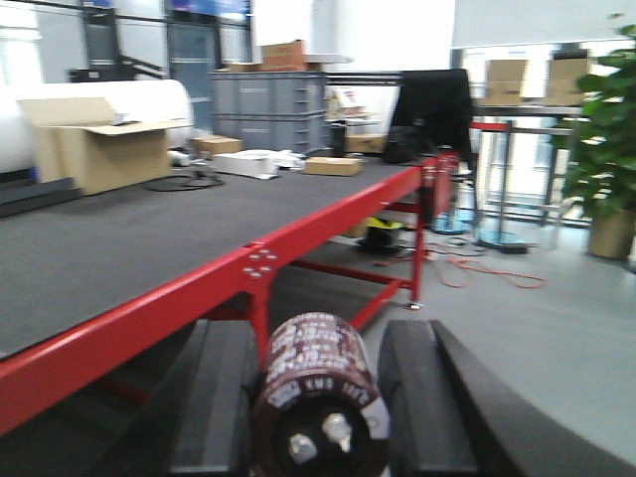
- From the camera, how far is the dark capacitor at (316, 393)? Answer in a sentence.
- I'd estimate 0.10 metres.
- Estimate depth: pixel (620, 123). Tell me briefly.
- About 2.61 metres.
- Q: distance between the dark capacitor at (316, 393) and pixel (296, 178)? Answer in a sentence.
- I get 1.88 metres.
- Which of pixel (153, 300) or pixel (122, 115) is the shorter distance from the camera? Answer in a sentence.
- Pixel (153, 300) is nearer.
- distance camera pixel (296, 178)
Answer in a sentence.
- Its depth is about 1.97 metres.
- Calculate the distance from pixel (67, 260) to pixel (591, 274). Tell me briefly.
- About 2.58 metres.
